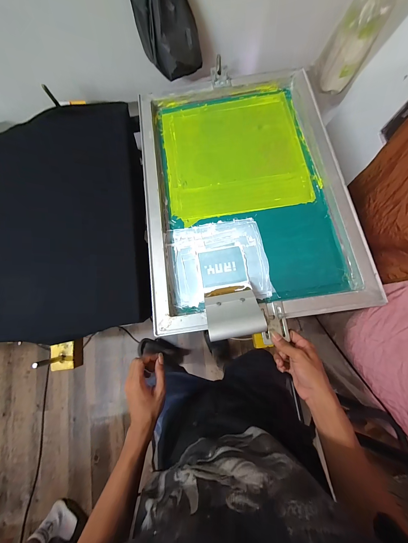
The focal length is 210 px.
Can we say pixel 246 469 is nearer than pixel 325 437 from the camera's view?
Yes

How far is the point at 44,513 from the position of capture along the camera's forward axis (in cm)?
114.8

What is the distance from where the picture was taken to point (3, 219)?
24.16 inches

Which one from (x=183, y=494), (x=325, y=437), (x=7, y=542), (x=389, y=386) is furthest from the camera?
(x=7, y=542)

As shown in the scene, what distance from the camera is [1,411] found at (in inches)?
49.29

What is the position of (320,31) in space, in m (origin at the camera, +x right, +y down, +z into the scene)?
(0.348, -0.717, 0.632)

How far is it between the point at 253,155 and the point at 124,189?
357mm

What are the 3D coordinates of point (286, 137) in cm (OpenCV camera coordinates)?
(21.7, -35.1, 55.5)

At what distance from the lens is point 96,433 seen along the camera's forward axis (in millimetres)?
1206

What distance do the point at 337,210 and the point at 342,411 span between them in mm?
394

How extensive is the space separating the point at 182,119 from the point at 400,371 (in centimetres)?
80.2

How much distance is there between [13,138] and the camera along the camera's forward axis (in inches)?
25.45

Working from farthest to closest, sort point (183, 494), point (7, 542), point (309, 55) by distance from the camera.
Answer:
point (7, 542) → point (309, 55) → point (183, 494)

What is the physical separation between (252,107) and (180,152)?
0.245 m

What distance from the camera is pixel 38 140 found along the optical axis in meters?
0.685

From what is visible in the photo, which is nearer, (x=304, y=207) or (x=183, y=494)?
(x=183, y=494)

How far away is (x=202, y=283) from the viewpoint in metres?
0.473

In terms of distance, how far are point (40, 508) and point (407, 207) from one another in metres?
2.084

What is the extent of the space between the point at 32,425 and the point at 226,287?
61.70 inches

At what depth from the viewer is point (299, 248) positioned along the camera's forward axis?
481 millimetres

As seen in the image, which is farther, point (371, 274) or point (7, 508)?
point (7, 508)

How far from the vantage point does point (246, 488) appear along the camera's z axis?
230 mm

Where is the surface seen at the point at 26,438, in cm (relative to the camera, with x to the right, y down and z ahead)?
(-102.6, 96.4, 122.4)
